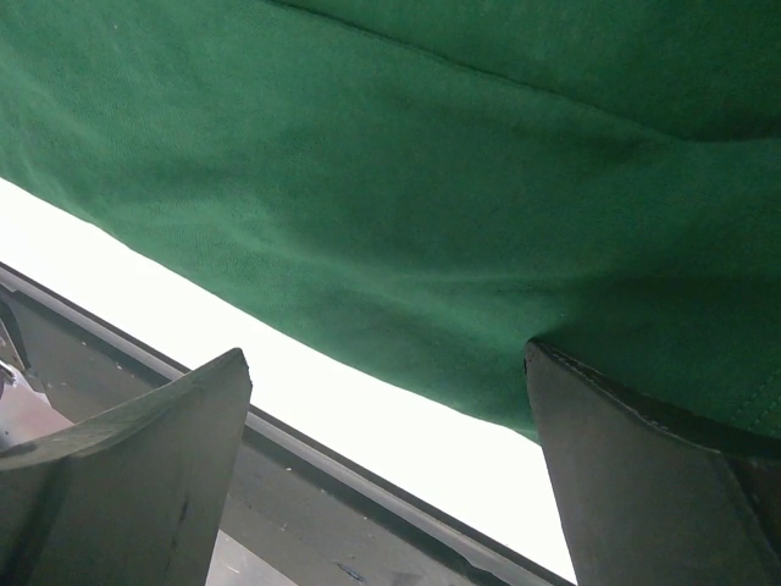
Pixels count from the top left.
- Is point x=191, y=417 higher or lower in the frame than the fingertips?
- lower
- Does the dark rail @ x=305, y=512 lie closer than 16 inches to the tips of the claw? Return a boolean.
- true
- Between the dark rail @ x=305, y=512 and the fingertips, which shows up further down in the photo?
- the dark rail @ x=305, y=512
